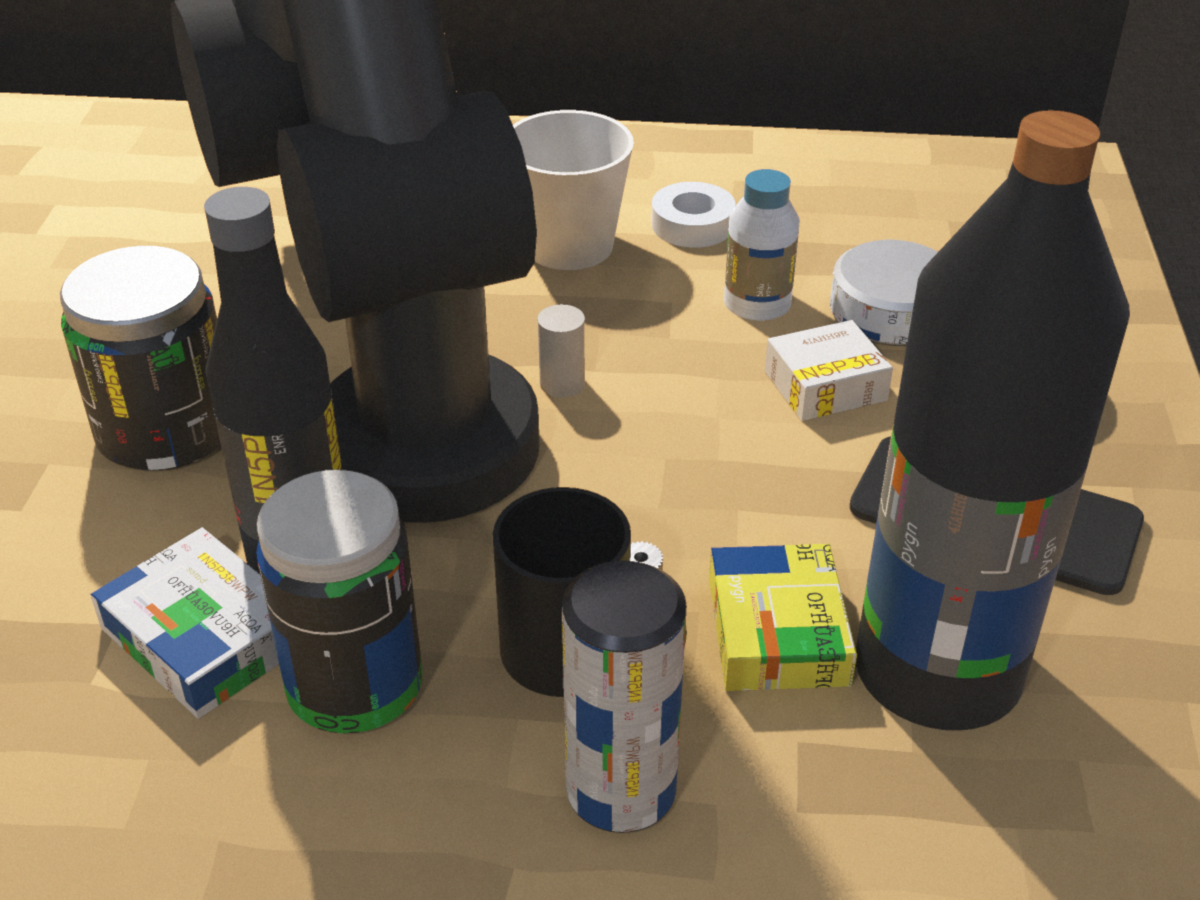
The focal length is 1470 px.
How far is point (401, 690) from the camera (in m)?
0.731
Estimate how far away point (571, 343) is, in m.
0.919
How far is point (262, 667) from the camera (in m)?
0.763
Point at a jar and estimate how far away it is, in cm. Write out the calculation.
Pixel: (143, 355)
Edge pixels: (123, 248), (170, 468)
Apparent span = sqrt((170 - 123)**2 + (468 - 248)**2) = 225 px
Real span ~ 13.2 cm
Distance from the camera = focal length * real span / apparent span = 1470 * 13.2 / 225 = 86.2 cm
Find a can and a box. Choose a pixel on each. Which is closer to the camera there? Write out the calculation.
Can: at (622, 693), depth ~ 62.4 cm
Box: at (780, 618), depth ~ 76.3 cm
Compare the depths: 62.4 < 76.3
Closer to the camera: can
